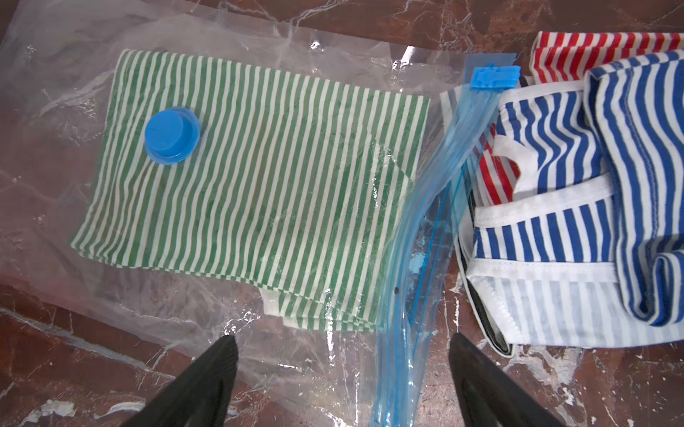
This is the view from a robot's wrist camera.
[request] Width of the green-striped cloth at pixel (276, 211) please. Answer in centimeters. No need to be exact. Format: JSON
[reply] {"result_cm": 19}
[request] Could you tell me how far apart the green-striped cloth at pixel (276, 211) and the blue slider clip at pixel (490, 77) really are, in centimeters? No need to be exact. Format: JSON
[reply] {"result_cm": 20}
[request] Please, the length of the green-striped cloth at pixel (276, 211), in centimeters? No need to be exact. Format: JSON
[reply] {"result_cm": 29}
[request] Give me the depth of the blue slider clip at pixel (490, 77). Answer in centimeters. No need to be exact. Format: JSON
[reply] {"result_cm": 18}
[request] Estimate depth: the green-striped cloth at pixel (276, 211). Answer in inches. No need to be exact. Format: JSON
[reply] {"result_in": 9}
